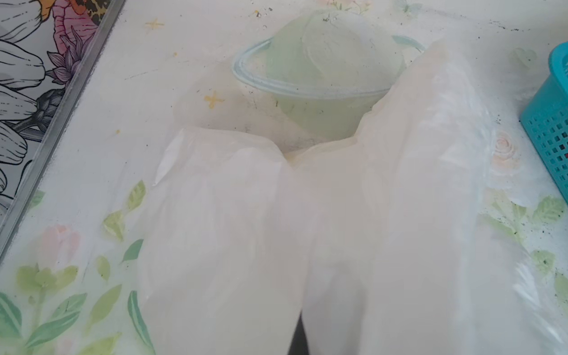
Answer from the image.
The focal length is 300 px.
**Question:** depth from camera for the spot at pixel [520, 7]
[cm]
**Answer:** 43.3 centimetres

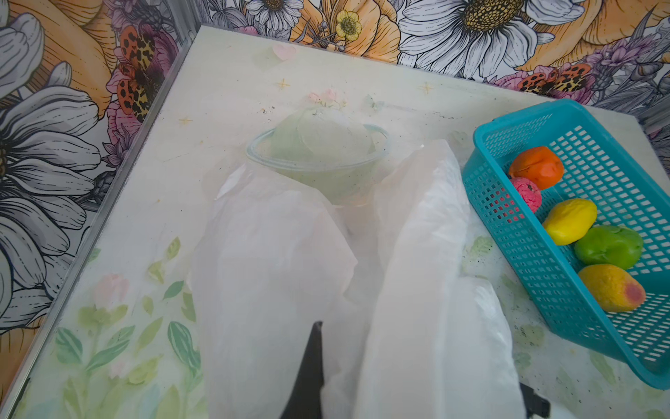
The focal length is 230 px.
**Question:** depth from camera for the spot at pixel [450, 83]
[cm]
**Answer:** 56.7 centimetres

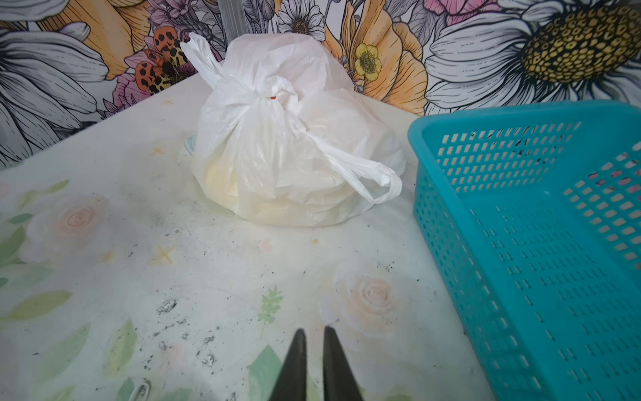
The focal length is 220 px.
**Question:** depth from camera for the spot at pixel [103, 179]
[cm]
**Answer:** 32.8 centimetres

